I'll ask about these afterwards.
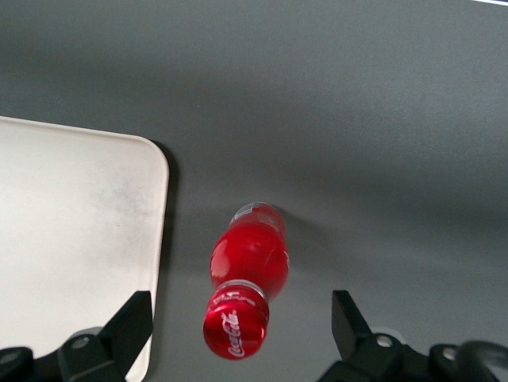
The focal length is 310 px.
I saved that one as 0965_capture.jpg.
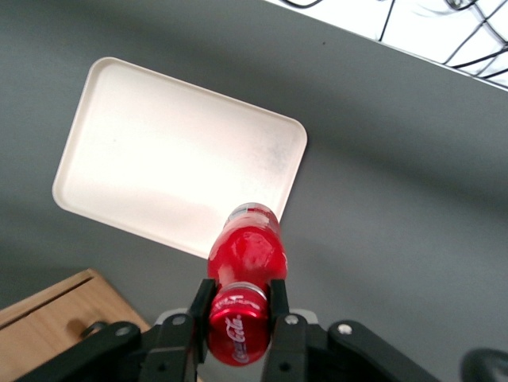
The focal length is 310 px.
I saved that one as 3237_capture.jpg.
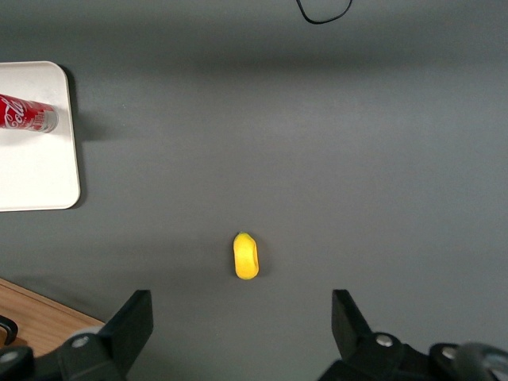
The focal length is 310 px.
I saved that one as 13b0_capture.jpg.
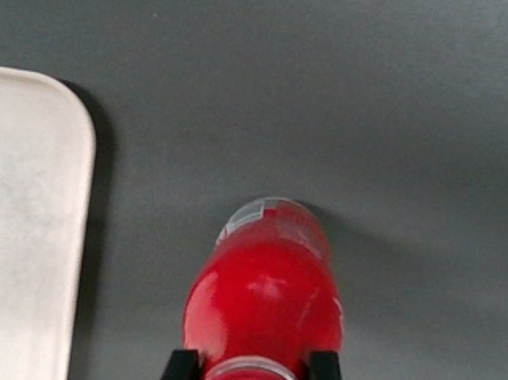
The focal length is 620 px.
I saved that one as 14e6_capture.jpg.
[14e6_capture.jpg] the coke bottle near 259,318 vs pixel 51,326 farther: pixel 51,326
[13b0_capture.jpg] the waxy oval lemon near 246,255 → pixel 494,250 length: 49.4 cm
